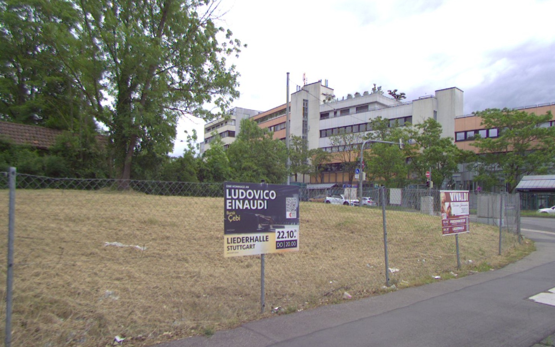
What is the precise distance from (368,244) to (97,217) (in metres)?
6.06

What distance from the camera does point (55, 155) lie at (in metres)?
21.7

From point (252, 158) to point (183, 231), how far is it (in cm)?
2532

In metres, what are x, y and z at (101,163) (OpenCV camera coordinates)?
(-10.71, -0.56, 24.04)

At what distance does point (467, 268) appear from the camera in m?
7.90

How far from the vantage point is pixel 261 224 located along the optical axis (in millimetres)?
4831

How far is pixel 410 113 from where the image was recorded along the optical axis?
7400 cm

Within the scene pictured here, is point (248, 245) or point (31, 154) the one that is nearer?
point (248, 245)

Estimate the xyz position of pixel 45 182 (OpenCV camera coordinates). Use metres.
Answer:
(-12.83, 0.50, 21.68)

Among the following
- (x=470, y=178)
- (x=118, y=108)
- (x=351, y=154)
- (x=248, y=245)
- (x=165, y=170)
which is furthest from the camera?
(x=351, y=154)

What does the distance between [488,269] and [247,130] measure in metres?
28.0

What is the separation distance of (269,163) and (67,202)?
2244cm

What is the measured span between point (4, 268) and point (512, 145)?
69381 mm

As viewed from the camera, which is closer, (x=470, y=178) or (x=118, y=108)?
(x=118, y=108)

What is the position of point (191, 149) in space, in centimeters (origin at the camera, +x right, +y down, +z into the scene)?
(-658, -172, 3054)

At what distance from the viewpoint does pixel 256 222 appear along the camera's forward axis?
4831 mm

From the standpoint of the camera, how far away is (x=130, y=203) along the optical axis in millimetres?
11400

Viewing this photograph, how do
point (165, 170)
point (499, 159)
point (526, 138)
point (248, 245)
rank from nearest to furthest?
point (248, 245) → point (165, 170) → point (526, 138) → point (499, 159)

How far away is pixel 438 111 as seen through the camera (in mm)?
70280

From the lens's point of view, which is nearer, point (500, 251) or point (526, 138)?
point (500, 251)

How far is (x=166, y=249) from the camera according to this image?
6.99m

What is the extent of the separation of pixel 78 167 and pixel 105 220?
17.2 meters

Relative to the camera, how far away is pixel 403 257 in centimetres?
848
